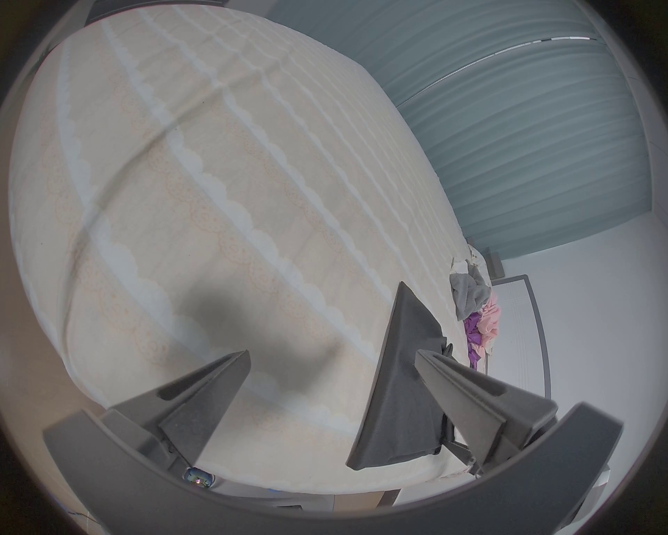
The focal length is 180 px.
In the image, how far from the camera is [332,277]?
0.551 feet

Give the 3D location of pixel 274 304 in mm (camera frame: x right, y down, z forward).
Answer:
(-42, 26, 124)

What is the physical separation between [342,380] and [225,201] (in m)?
0.175

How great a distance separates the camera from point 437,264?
420mm

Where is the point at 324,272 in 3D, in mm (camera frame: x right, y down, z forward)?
(-9, 4, 162)

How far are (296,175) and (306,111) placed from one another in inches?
5.19

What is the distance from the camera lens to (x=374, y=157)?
31.2cm

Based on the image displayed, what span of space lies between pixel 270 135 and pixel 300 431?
26.4 cm

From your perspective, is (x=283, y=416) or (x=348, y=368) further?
(x=348, y=368)

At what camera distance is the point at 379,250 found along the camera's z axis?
9.29 inches

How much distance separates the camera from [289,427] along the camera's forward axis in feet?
0.334

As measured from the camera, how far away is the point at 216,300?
97mm

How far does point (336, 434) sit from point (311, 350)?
3.36 inches

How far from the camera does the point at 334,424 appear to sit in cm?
12.7

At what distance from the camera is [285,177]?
0.513 ft

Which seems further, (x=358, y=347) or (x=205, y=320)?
(x=358, y=347)

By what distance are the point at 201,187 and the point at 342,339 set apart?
167 mm

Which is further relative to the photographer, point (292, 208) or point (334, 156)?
point (334, 156)

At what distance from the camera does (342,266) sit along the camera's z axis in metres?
0.181

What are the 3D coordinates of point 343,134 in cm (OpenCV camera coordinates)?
(1.6, -21.6, 25.2)

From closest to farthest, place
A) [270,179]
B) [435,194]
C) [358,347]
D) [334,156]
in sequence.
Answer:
[270,179] < [358,347] < [334,156] < [435,194]

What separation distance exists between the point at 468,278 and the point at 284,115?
24.73 inches

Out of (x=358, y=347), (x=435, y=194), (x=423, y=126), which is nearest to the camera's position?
(x=358, y=347)
